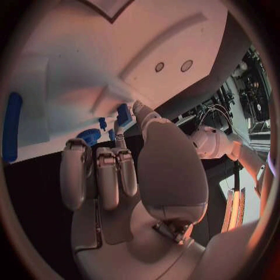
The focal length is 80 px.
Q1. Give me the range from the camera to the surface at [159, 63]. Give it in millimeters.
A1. 72 millimeters

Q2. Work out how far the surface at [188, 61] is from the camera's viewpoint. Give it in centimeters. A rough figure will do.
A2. 8 centimeters

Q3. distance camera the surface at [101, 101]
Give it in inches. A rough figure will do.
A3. 4 inches

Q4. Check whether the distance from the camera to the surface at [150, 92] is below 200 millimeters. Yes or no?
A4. Yes

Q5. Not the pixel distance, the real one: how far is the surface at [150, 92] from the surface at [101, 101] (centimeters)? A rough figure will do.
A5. 8 centimeters

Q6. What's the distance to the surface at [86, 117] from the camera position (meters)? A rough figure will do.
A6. 0.11 meters

